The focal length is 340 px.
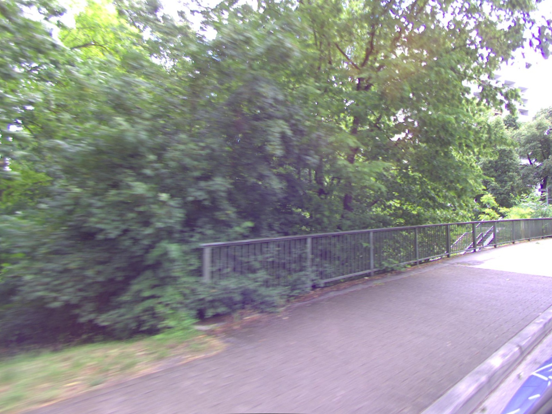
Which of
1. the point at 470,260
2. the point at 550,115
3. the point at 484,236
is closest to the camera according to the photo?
the point at 470,260

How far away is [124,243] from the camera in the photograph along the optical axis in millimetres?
4492

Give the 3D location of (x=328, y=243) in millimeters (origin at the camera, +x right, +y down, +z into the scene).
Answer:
(1028, 693, 6743)

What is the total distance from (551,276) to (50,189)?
9.87 m

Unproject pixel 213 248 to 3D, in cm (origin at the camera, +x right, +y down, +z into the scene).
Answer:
(-91, 57, 494)

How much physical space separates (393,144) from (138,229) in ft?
23.4

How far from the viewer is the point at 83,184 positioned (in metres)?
4.99

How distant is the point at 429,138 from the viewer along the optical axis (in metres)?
6.88

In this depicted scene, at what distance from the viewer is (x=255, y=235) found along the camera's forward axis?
5.82 m

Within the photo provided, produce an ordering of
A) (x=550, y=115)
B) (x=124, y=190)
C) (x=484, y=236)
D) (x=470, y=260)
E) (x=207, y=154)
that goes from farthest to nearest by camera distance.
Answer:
(x=550, y=115), (x=484, y=236), (x=470, y=260), (x=207, y=154), (x=124, y=190)

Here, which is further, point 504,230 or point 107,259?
point 504,230

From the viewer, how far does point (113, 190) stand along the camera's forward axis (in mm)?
4662

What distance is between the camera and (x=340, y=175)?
618cm

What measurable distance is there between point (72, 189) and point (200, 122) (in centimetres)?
202

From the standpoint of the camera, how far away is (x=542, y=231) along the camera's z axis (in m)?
16.2

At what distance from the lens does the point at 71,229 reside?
217 inches

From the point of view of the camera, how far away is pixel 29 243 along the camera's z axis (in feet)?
17.7

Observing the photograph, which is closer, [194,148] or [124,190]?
[124,190]

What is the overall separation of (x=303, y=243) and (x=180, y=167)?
2.51 meters

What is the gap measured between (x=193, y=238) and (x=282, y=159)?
6.30 feet

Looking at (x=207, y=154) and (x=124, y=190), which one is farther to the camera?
(x=207, y=154)

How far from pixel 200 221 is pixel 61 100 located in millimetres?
2427

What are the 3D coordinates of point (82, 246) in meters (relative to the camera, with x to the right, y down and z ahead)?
(-3.18, 0.63, 5.56)
